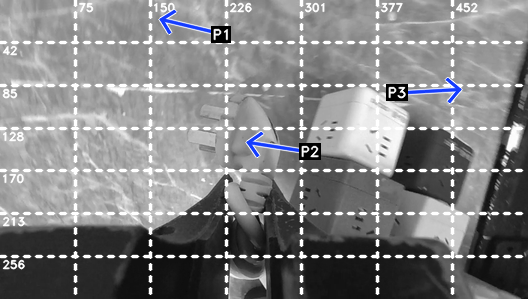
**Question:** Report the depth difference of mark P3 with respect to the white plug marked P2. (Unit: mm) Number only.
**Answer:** 166

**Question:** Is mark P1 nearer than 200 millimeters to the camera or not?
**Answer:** nope

